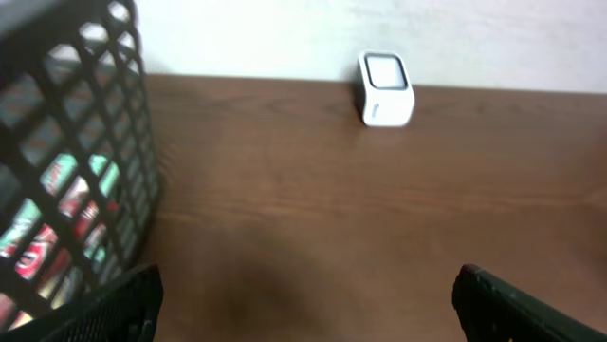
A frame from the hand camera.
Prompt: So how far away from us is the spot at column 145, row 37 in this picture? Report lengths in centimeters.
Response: The spot at column 145, row 37 has a depth from the camera of 55.1 cm.

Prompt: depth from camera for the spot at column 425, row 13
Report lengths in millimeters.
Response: The camera sees the spot at column 425, row 13 at a depth of 574 mm.

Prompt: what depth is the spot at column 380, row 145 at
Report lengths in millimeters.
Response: Along the camera's viewing axis, the spot at column 380, row 145 is 517 mm out.

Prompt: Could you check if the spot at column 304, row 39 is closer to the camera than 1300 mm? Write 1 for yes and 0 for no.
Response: 1

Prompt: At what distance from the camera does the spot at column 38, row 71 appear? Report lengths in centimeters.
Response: The camera sees the spot at column 38, row 71 at a depth of 13.9 cm.

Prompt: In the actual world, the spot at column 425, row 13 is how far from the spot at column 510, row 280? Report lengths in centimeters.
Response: The distance separating the spot at column 425, row 13 and the spot at column 510, row 280 is roughly 47.5 cm.

